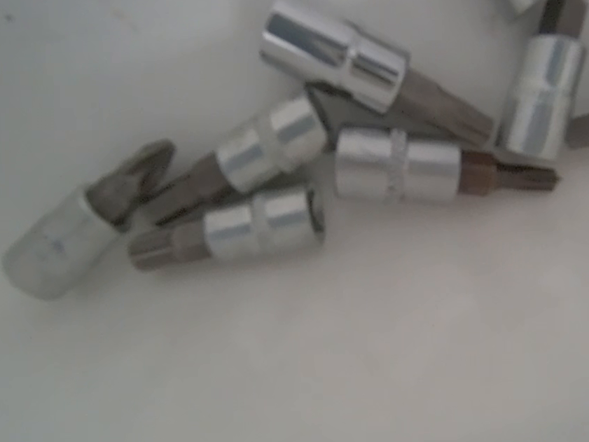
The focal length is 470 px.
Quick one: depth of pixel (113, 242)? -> 4.4 inches from the camera.
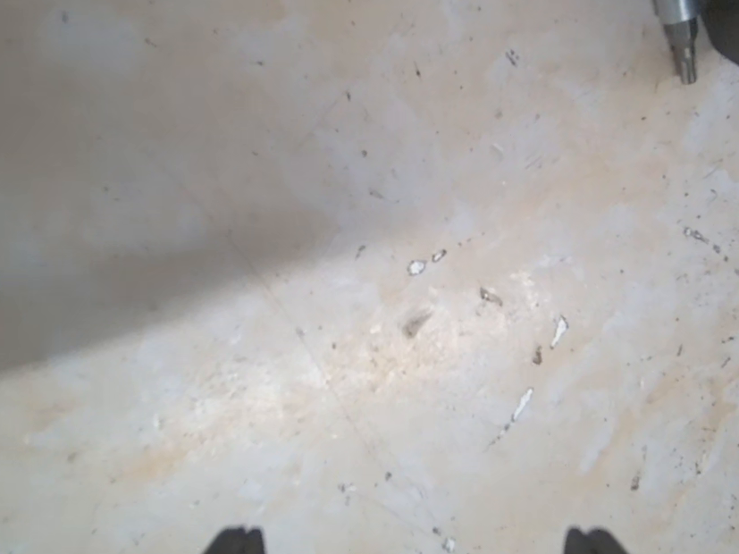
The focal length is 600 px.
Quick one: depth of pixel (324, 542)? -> 6.5 inches from the camera.
